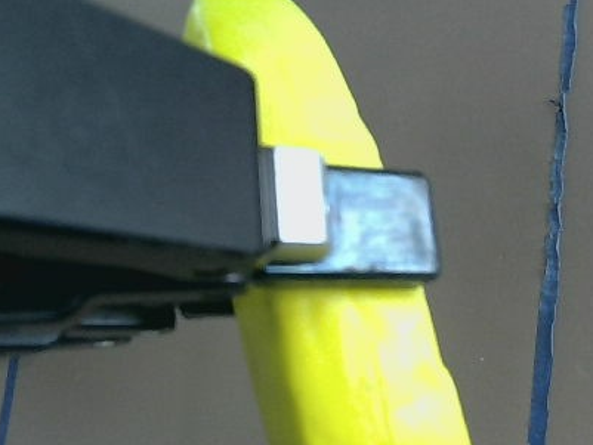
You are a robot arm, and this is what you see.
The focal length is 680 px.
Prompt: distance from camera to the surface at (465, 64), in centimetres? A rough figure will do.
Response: 43 cm

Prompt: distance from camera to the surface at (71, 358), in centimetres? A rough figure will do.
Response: 53 cm

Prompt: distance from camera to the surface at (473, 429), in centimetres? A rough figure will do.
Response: 40 cm

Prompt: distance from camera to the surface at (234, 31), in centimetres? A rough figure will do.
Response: 14 cm

